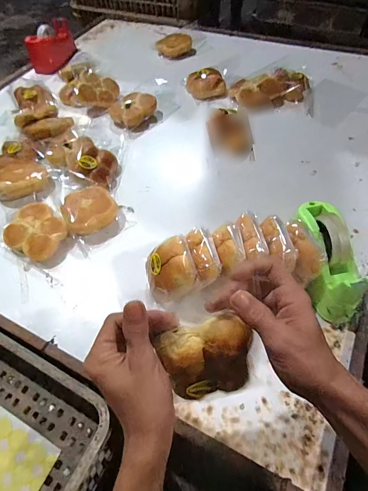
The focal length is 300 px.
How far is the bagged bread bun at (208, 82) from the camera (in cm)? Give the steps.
Endpoints: (185, 84), (226, 85)
True size ≈ 12.4 cm
Apparent size = √((226 − 185)² + (85 − 84)²) = 41 px
Depth = focal length × true size / apparent size = 300 × 12.4 / 41 = 90.7 cm
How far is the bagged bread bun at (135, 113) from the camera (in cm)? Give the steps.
Endpoints: (115, 124), (154, 95)
True size ≈ 13.6 cm
Apparent size = √((154 − 115)² + (124 − 95)²) = 49 px
Depth = focal length × true size / apparent size = 300 × 13.6 / 49 = 83.3 cm
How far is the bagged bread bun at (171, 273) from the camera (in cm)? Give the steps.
Endpoints: (160, 243), (179, 298)
True size ≈ 9.8 cm
Apparent size = √((179 − 160)² + (298 − 243)²) = 58 px
Depth = focal length × true size / apparent size = 300 × 9.8 / 58 = 50.7 cm
